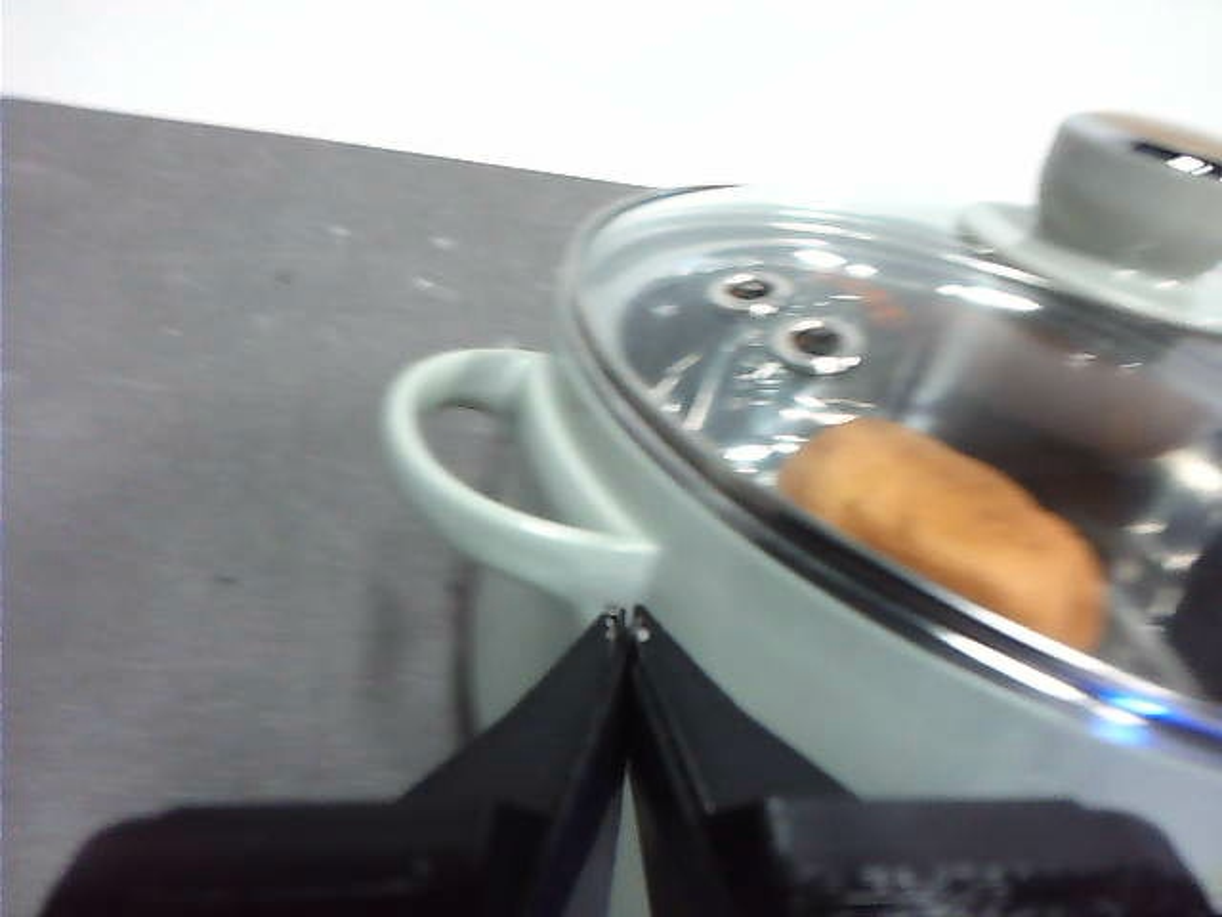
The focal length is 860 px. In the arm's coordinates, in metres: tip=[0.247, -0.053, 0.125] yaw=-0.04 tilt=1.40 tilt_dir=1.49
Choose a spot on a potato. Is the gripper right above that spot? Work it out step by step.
Potato: pixel (949, 533)
Where the gripper would land: below the picture
Error right in the picture ≈ 0.087 m
Error up in the picture ≈ 0.078 m
Picture right, in the arm's axes = (cos(yaw), sin(yaw)) = (cos(-0.04), sin(-0.04)) = (0.999, -0.040)
Picture up, in the arm's axes = (-sin(yaw), cos(yaw)) = (0.040, 0.999)
Move = error right · picture right + error up · picture up = 0.087 · (0.999, -0.040) + 0.078 · (0.040, 0.999) = (0.090, 0.074) m
New position = tip + move = (0.247, -0.053) + (0.090, 0.074) = (0.337, 0.021) m
Distance to move = √(0.090² + 0.074²) = 0.117 m
Lined up (within 0.02 m)? 0.117 ≥ 0.02, so no
